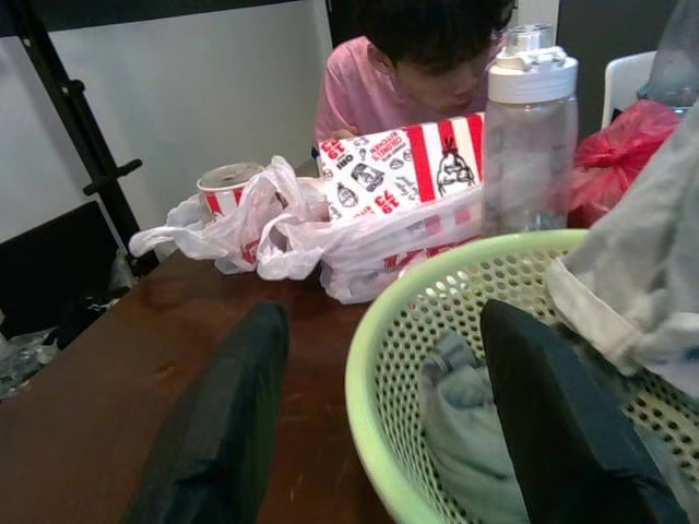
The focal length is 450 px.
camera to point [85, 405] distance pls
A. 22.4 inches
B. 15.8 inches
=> B
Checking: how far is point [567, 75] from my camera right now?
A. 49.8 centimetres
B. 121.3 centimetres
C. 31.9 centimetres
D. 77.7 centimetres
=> C
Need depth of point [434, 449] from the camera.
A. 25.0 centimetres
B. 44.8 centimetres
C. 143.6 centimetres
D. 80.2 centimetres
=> A
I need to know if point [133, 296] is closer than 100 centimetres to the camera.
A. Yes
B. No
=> A
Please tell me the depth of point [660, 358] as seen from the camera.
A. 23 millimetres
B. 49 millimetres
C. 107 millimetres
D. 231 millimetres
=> D
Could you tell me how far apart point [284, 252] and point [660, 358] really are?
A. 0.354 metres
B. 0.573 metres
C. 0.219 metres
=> A
